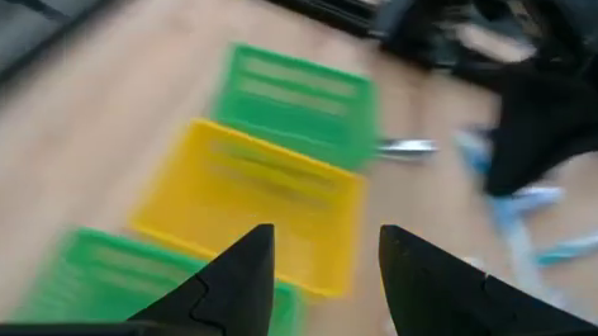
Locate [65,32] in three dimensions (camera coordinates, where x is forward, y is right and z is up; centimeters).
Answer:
(42.7, -24.6, 14.3)

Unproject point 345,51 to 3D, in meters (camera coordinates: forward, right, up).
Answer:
(0.561, 0.063, 0.158)

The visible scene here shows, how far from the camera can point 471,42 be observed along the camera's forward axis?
2.183 ft

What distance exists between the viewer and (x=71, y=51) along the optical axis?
16.79 inches

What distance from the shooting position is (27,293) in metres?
0.273

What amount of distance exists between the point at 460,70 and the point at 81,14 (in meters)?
0.492

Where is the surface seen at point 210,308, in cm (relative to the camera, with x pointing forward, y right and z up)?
(6.3, -1.4, -2.2)

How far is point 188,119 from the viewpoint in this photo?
0.410 meters

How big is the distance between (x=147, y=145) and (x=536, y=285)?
1.291 feet

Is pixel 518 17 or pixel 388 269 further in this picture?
pixel 518 17

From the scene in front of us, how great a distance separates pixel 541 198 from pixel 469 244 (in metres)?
0.128

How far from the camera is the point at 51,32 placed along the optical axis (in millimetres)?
414

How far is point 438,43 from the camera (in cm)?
58.1

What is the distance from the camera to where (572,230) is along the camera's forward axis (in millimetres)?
459

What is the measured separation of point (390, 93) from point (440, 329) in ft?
1.584

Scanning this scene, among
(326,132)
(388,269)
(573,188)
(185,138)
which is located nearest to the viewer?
(388,269)

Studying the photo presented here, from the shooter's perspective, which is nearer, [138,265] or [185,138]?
[138,265]

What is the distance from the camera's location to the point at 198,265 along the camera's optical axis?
259 millimetres

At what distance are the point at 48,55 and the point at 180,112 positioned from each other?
145 mm

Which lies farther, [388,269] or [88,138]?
[88,138]

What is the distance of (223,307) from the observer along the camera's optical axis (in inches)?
2.50

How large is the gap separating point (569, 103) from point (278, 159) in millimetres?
207

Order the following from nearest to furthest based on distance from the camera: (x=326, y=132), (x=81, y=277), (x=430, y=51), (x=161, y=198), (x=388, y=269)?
1. (x=388, y=269)
2. (x=81, y=277)
3. (x=161, y=198)
4. (x=326, y=132)
5. (x=430, y=51)
